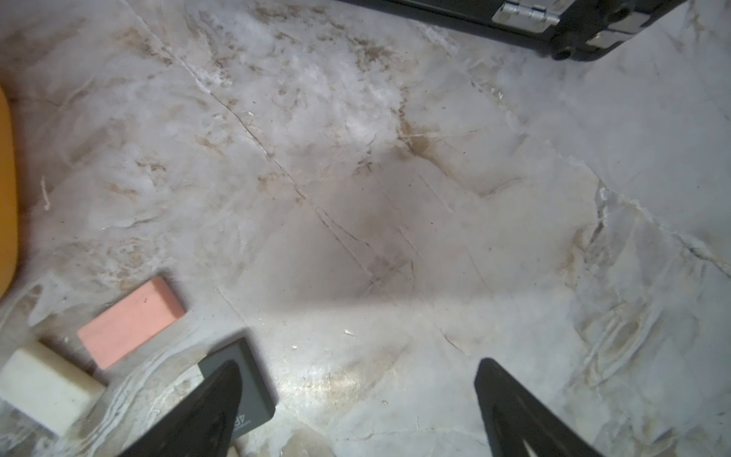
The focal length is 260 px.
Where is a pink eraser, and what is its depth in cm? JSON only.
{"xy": [130, 320], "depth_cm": 13.7}
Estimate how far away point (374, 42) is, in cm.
16.2
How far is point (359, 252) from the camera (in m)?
0.16
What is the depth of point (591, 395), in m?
0.17
